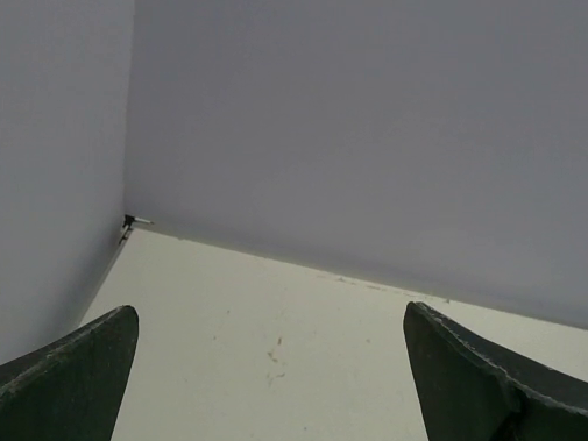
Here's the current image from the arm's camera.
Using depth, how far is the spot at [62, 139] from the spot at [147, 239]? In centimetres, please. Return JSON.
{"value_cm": 32.8}
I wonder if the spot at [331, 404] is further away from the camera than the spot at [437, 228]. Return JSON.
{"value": false}
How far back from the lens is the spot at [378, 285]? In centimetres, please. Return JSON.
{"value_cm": 93.2}
